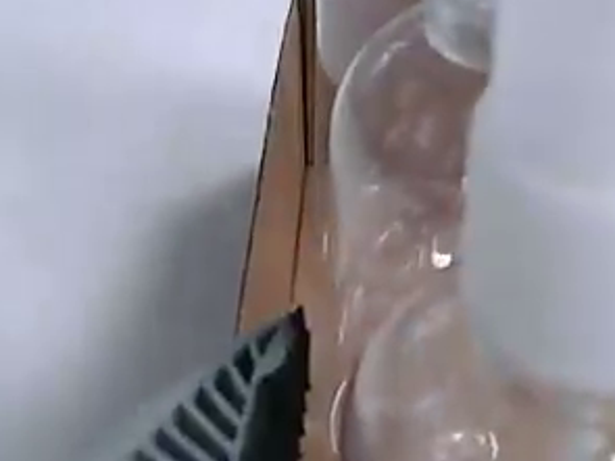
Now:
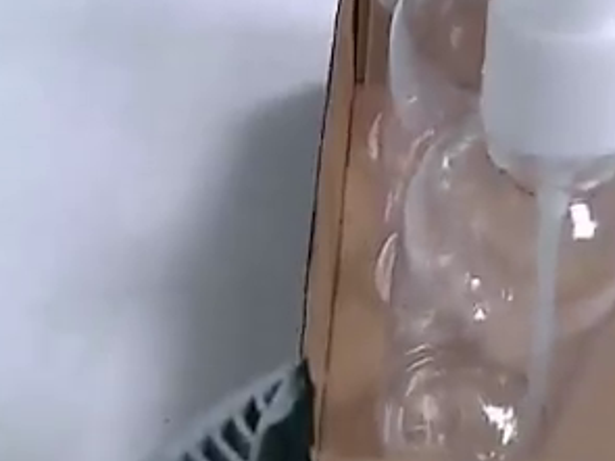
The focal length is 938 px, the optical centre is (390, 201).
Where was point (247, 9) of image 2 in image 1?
[179, 75]
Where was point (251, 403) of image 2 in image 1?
on the gripper
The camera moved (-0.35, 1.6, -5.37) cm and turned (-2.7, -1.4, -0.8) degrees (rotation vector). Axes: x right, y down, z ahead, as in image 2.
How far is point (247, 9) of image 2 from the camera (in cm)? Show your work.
Same point in image 1: (179, 75)
Lens distortion: small
With the camera's turn undone = (179, 75) rotated by (2.7, 1.4, 0.8) degrees = (204, 28)
Disparity in x = 204 - 247 = -43 px
Pixels from centre = 204 - 390 = -186 px
Depth = (focal length × move right - pixels from centre × move ahead) / disparity = (938 × (-0.35) - (-186) × (-5.37)) / (-43) = (-328.3 - 998.82) / (-43) = -1327.12 / (-43) = 30.9 cm
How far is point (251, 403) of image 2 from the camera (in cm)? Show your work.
Same point in image 1: it moves with the camera, so can't triangulate
Estimated depth ≈ 11.3 cm
